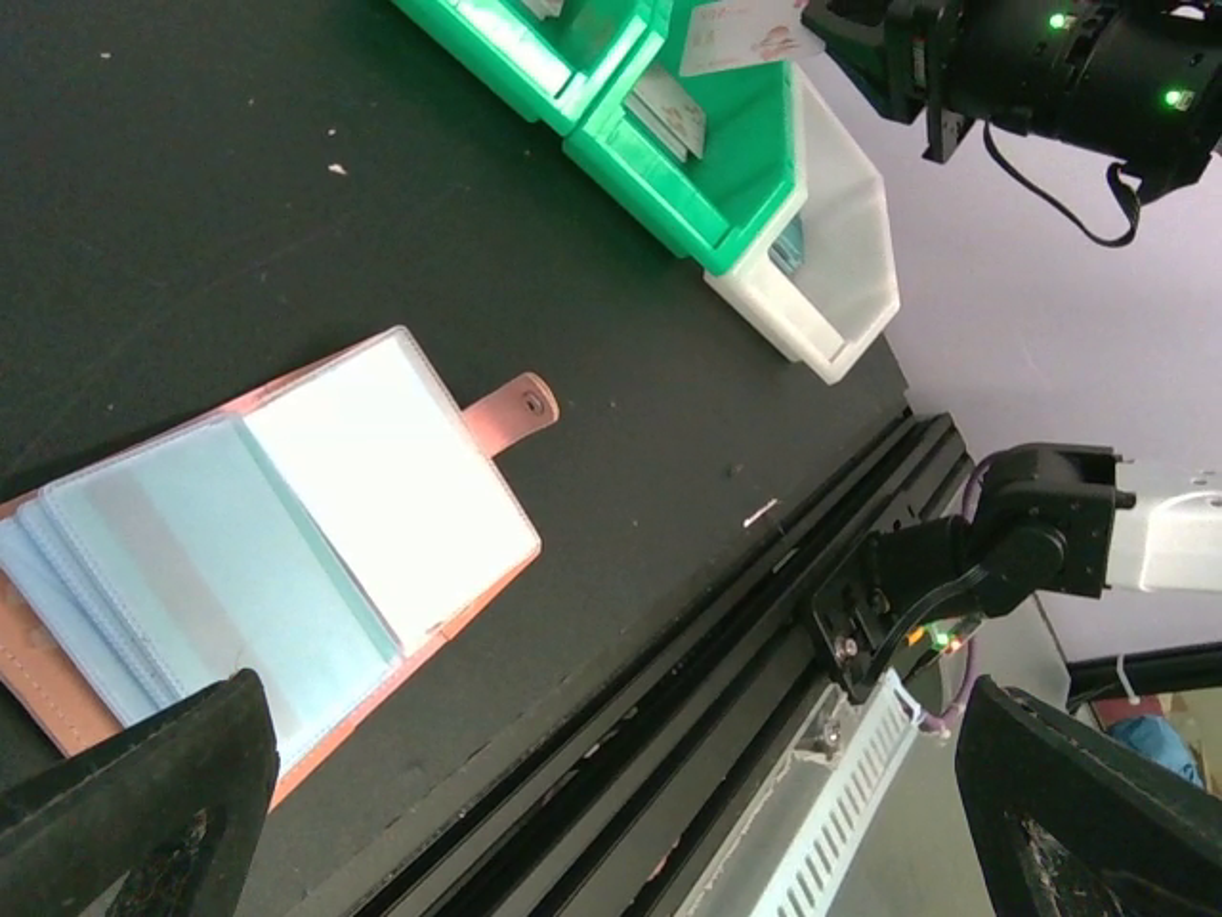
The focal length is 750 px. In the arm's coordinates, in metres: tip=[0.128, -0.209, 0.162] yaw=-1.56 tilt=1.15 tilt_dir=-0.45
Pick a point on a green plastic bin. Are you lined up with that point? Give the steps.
Green plastic bin: at (548, 67)
Going straight down, the gripper lands at: (194, 796)
Offset right in the image ~ 0.057 m
Offset up in the image ~ 0.319 m
Image right, in the arm's axes = (cos(yaw), sin(yaw)) = (cos(-1.56), sin(-1.56)) = (0.011, -1.000)
Image up, in the arm's axes = (-sin(yaw), cos(yaw)) = (1.000, 0.011)
Move = offset right * image right + offset up * image up = 0.057 * (0.011, -1.000) + 0.319 * (1.000, 0.011) = (0.320, -0.053) m
Goal = tip + move = (0.128, -0.209) + (0.320, -0.053) = (0.448, -0.262) m
Distance to move = sqrt(0.320**2 + (-0.053)**2) = 0.324 m
Lined up (within 0.02 m)? 0.324 >= 0.02, so no
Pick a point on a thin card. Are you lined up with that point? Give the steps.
Thin card: at (732, 33)
Going straight down, the gripper lands at: (194, 796)
Offset right in the image ~ 0.151 m
Offset up in the image ~ 0.406 m
Image right, in the arm's axes = (cos(yaw), sin(yaw)) = (cos(-1.56), sin(-1.56)) = (0.011, -1.000)
Image up, in the arm's axes = (-sin(yaw), cos(yaw)) = (1.000, 0.011)
Move = offset right * image right + offset up * image up = 0.151 * (0.011, -1.000) + 0.406 * (1.000, 0.011) = (0.408, -0.147) m
Goal = tip + move = (0.128, -0.209) + (0.408, -0.147) = (0.536, -0.356) m
Distance to move = sqrt(0.408**2 + (-0.147)**2) = 0.434 m
Lined up (within 0.02 m)? 0.434 >= 0.02, so no
